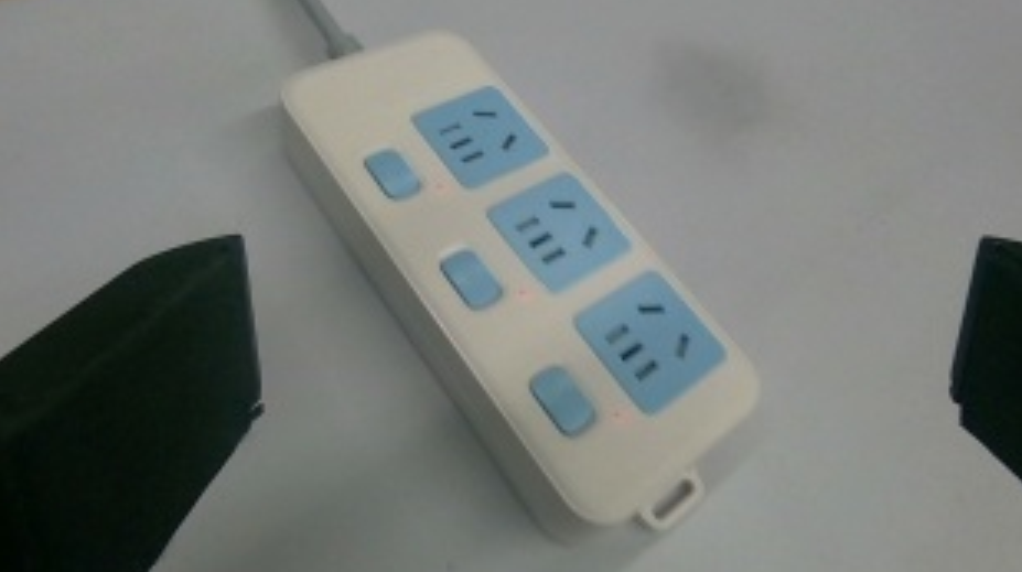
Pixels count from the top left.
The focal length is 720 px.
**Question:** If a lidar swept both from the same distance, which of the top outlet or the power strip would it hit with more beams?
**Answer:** the power strip

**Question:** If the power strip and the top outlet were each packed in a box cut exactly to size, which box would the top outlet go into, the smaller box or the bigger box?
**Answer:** the smaller box

